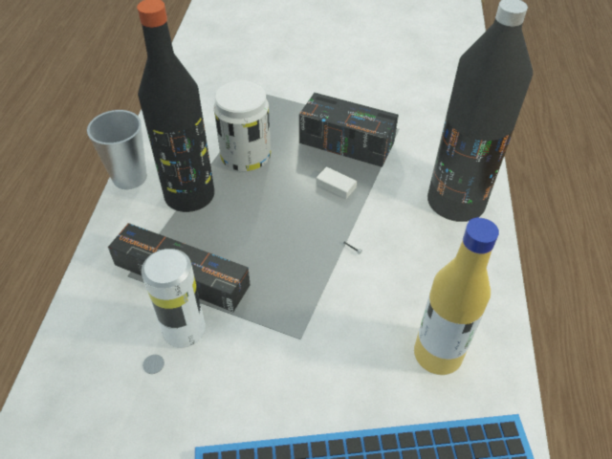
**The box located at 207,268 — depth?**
29.6 in

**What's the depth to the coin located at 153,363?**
28.0 in

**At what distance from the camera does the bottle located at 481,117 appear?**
28.3 in

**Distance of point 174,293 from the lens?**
25.1 in

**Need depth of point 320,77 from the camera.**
42.8 in

